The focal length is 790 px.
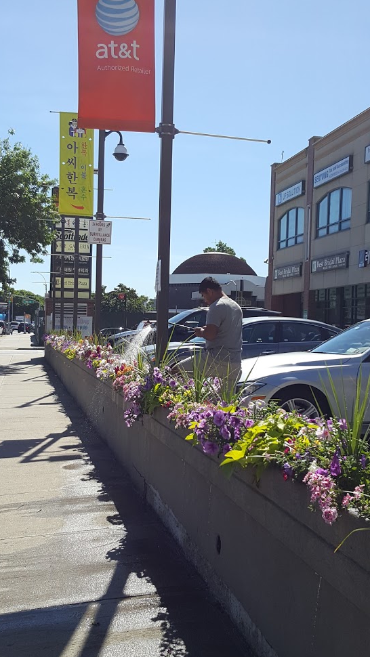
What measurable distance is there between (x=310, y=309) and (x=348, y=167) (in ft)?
21.9

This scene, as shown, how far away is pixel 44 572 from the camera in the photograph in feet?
16.9

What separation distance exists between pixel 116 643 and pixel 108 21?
630 centimetres

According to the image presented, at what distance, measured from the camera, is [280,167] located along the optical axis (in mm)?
38283

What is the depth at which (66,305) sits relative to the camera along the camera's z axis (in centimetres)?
4254

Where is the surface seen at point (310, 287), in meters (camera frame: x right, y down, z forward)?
(5.40, -1.75, 34.14)

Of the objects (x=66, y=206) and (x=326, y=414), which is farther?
(x=66, y=206)

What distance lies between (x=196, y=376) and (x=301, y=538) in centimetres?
290

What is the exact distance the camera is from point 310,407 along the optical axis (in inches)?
324

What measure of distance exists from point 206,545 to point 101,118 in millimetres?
4970

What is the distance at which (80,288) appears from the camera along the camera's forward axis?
1721 inches

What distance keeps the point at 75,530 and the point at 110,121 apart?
13.9 feet

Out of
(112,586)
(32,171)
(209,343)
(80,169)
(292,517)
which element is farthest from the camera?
(32,171)

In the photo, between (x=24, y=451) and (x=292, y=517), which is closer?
(x=292, y=517)

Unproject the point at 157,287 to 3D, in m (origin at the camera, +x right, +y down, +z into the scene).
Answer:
(-0.30, -0.44, 8.62)

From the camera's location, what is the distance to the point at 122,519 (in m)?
6.44

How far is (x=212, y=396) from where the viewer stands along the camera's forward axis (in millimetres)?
5756

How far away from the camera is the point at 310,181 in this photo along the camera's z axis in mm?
34369

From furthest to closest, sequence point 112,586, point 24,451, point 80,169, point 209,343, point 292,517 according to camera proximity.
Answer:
point 80,169 > point 24,451 > point 209,343 > point 112,586 > point 292,517

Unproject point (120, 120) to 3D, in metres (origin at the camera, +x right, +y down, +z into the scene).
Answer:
(-0.65, -2.11, 8.22)

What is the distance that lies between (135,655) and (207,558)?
39.5 inches

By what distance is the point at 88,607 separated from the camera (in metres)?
4.54

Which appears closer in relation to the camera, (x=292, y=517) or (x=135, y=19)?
(x=292, y=517)
